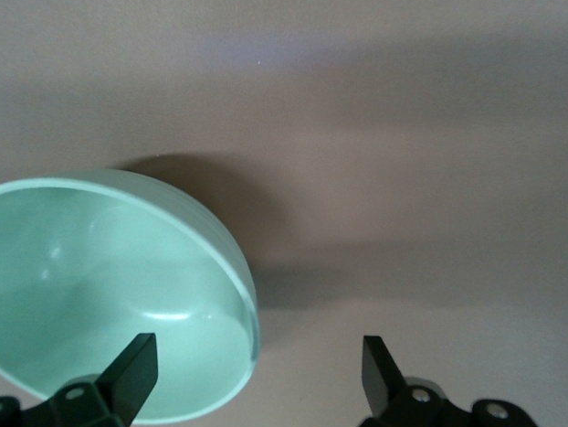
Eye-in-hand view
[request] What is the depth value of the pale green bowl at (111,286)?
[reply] 8.1 in
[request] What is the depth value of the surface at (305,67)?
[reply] 5.7 in
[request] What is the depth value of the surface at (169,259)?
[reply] 7.7 in
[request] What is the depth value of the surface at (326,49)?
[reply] 5.6 in
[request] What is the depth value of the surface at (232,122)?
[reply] 6.3 in
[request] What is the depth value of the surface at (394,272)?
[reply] 7.4 in
